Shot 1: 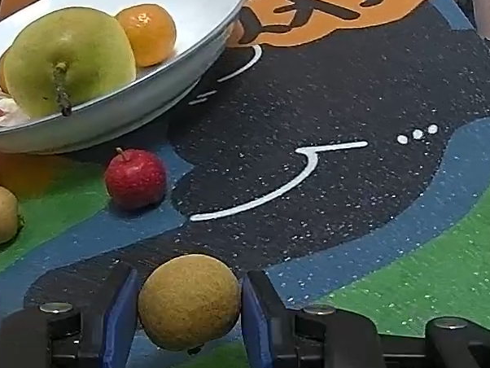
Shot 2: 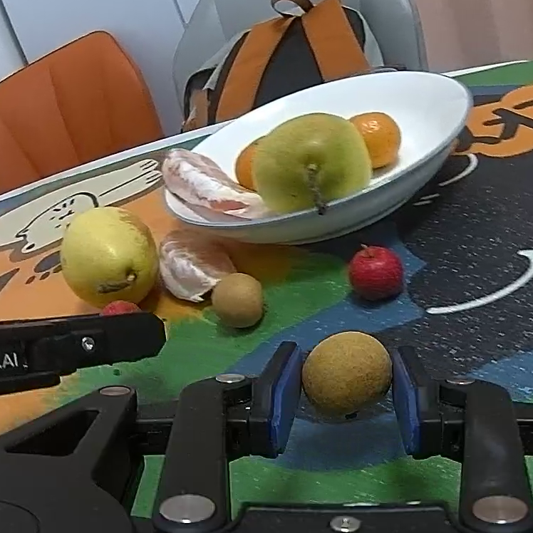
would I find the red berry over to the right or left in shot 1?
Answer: left
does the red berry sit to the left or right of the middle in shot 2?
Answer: right
